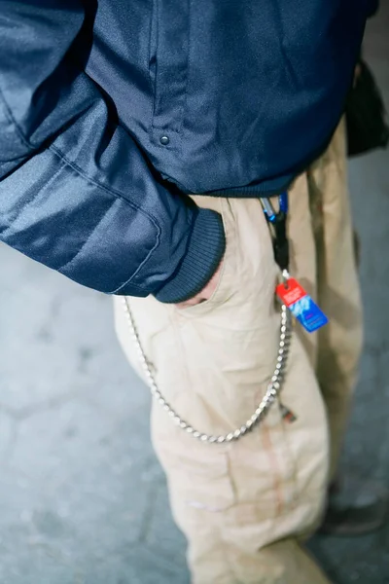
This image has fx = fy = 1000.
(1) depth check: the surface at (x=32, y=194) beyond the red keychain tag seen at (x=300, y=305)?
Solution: No
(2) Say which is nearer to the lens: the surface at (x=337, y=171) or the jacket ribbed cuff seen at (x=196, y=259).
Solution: jacket ribbed cuff seen at (x=196, y=259)
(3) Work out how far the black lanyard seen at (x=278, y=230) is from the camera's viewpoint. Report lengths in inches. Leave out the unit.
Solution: 48.3
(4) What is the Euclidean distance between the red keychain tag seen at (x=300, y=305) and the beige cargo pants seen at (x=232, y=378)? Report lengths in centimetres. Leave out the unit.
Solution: 12.3
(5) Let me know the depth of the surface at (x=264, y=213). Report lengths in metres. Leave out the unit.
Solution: 1.210
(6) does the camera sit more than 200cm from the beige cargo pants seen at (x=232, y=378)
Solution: No
